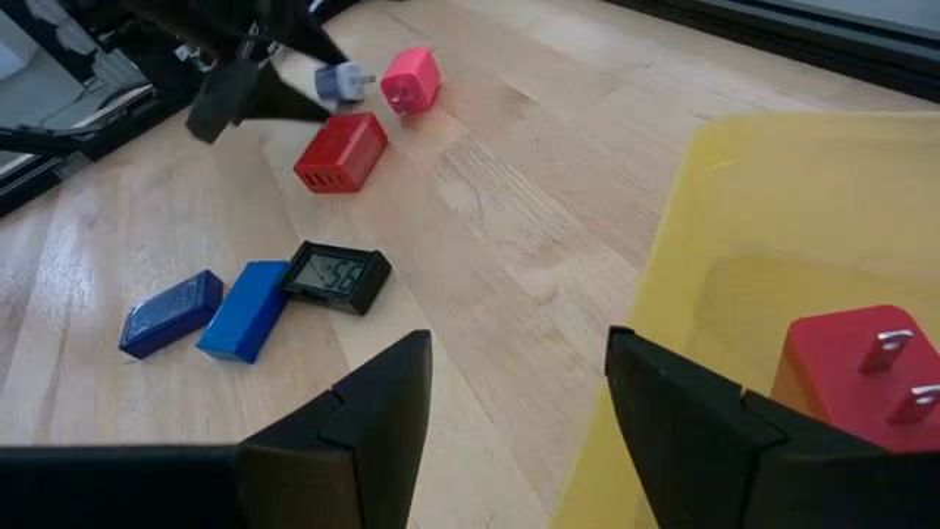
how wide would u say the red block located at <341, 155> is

6.9 cm

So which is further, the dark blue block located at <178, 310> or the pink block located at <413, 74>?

the pink block

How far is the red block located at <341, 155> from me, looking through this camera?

31.9 cm

